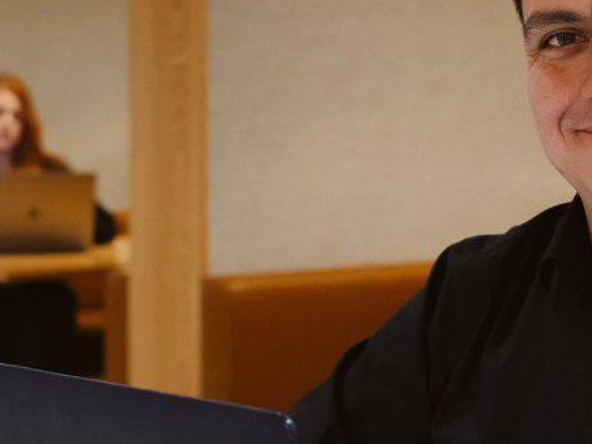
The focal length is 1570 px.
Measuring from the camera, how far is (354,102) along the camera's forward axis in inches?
170

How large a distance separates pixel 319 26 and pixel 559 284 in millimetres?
2556

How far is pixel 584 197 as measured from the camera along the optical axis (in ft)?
5.48

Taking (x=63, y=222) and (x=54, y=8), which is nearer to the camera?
(x=63, y=222)

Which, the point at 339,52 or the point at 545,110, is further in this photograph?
the point at 339,52

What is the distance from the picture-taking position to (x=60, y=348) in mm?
5912

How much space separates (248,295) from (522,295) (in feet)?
6.96

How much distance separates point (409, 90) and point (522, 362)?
276 cm

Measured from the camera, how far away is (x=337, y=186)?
429cm

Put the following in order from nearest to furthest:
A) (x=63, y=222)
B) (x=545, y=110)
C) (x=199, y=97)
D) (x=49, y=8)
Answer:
(x=545, y=110) < (x=199, y=97) < (x=63, y=222) < (x=49, y=8)

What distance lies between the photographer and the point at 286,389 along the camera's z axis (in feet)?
12.9

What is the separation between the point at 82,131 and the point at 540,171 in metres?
3.41

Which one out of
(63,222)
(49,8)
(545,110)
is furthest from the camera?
(49,8)

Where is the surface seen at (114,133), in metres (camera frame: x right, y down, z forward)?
(-0.90, -0.44, 7.86)

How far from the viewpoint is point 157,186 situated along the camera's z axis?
13.1 ft

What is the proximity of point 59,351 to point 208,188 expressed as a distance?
2074 mm

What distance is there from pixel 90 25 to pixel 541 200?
3.35 meters

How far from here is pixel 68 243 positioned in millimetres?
5593

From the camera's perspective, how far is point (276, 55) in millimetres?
4143

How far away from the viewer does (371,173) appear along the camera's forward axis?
4364 mm

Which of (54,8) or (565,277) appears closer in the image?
(565,277)

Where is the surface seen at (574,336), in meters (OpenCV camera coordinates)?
(0.30, 0.12, 1.71)

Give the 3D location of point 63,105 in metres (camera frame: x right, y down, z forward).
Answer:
(-1.11, -0.56, 7.57)
